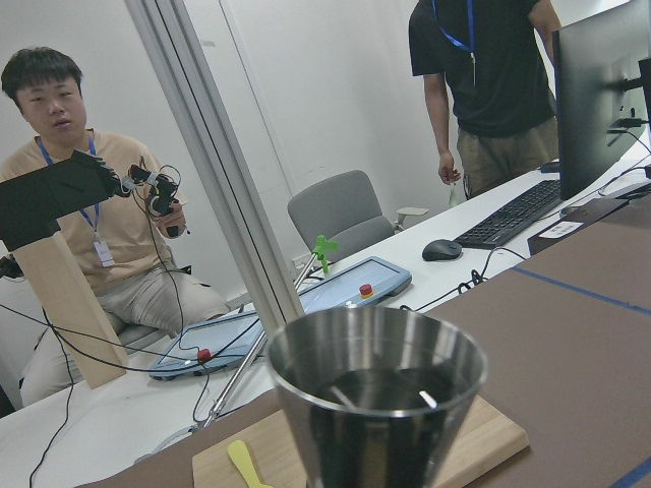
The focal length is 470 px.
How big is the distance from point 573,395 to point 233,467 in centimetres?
39.0

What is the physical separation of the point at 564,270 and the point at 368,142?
2.180 m

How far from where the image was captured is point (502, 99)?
67.78 inches

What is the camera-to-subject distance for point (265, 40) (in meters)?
2.507

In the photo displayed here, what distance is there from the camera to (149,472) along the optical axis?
63.0 cm

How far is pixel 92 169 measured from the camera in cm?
112.0

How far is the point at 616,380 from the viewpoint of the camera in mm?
504

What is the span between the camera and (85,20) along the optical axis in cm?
219.3

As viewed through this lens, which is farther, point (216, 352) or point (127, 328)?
point (127, 328)

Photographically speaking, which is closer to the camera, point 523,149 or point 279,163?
point 523,149

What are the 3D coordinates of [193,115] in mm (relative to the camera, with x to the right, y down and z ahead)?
(-162, -161, 581)

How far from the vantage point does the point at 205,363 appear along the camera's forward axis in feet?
3.422

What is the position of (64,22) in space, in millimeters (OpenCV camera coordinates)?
(-1203, -1031, 2165)

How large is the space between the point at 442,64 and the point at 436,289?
1.064m

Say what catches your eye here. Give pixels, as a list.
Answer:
- jigger (376,395)

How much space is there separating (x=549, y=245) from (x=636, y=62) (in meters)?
0.469

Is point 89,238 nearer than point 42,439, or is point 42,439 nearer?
point 42,439

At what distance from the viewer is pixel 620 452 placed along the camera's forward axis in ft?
1.391
